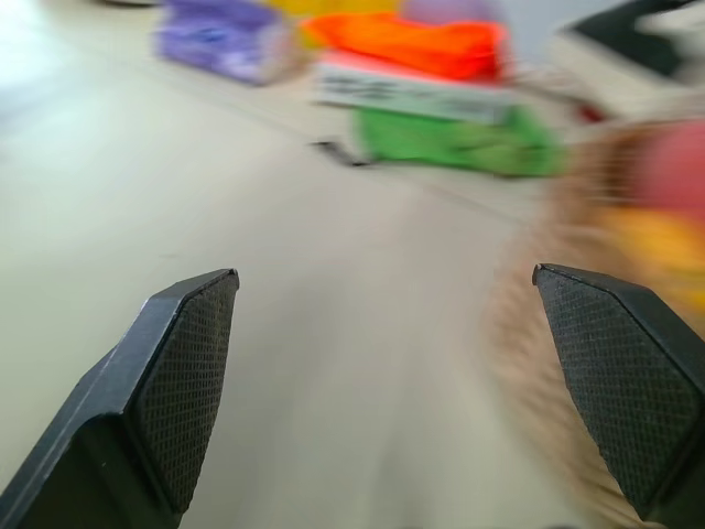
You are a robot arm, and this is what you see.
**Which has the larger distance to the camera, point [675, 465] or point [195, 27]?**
point [195, 27]

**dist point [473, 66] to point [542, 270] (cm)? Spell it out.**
forty centimetres

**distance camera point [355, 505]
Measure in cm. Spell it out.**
sixteen centimetres

